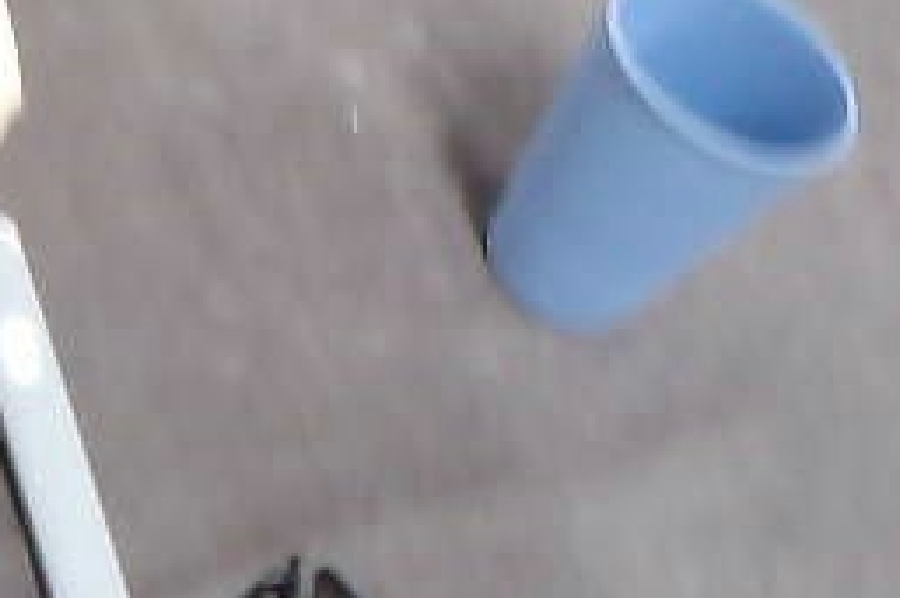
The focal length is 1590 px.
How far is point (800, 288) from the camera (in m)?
0.583
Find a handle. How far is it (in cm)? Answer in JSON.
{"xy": [50, 473], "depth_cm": 41.7}
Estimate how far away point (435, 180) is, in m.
0.547
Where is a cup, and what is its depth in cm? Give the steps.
Position in the image: (611, 176)
Opposite edges: (488, 242), (802, 14)
Size in the image = √((802 − 488)² + (242 − 14)²) = 388 px
Physical size ≈ 12.0 cm
Distance from the camera = focal length × physical size / size in the image = 1590 × 12.0 / 388 = 49.2 cm
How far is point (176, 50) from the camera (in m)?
0.538
